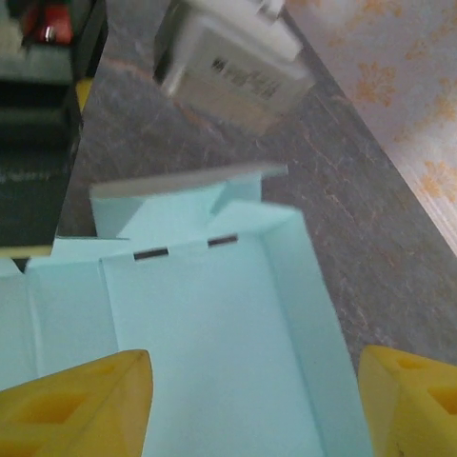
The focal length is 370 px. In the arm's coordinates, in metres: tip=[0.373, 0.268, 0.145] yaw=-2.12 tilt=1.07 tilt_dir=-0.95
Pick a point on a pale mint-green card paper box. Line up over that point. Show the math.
Pale mint-green card paper box: pixel (228, 308)
Going straight down, the gripper lands at: (104, 393)
Offset right in the image ≈ 0.072 m
Offset up in the image ≈ 0.056 m
Image right, in the arm's axes = (cos(yaw), sin(yaw)) = (cos(-2.12), sin(-2.12)) = (-0.522, -0.853)
Image up, in the arm's axes = (-sin(yaw), cos(yaw)) = (0.853, -0.522)
Move = offset right × image right + offset up × image up = 0.072 × (-0.522, -0.853) + 0.056 × (0.853, -0.522) = (0.010, -0.091) m
Goal = tip + move = (0.373, 0.268) + (0.010, -0.091) = (0.383, 0.177) m
Length of the move = √(0.010² + (-0.091)²) = 0.092 m
Already lined up (within 0.02 m)? 0.092 ≥ 0.02, so no
